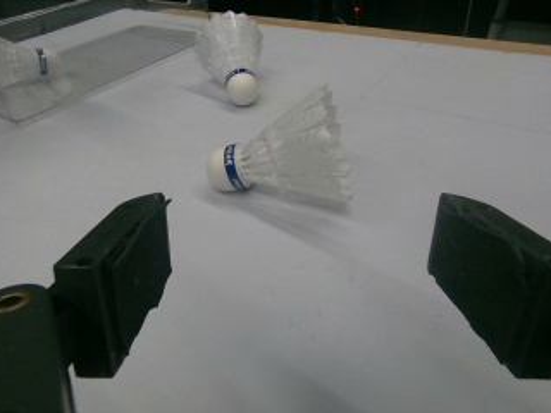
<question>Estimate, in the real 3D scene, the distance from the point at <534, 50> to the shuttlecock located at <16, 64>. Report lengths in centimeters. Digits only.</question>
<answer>46.7</answer>
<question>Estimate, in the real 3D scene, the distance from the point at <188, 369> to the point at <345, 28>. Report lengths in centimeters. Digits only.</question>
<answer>44.2</answer>
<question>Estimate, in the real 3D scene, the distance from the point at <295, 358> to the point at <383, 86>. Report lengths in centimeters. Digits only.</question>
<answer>25.5</answer>
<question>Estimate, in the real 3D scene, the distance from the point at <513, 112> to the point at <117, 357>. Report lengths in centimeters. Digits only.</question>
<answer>30.6</answer>
